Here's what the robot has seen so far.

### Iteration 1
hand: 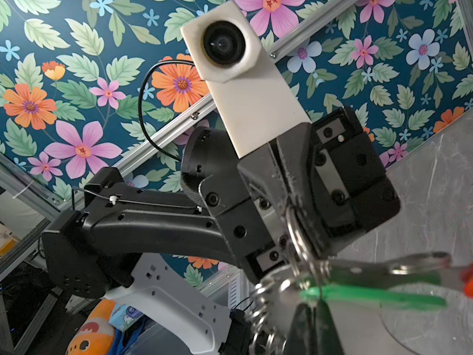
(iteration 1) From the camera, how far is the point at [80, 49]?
0.654 metres

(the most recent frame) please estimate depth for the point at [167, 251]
0.328 metres


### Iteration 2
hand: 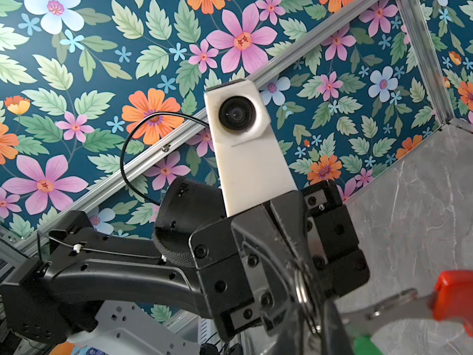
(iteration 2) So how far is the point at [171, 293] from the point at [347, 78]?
0.609 metres

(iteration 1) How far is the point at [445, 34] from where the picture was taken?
0.586 metres

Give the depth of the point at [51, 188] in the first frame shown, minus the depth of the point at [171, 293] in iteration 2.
0.480 metres

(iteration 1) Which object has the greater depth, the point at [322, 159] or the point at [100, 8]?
The point at [100, 8]

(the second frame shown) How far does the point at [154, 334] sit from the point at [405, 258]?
0.459 metres

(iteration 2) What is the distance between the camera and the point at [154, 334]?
0.519 metres

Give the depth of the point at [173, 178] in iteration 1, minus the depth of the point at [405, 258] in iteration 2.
0.246 metres

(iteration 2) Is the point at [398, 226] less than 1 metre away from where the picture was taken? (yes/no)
Yes

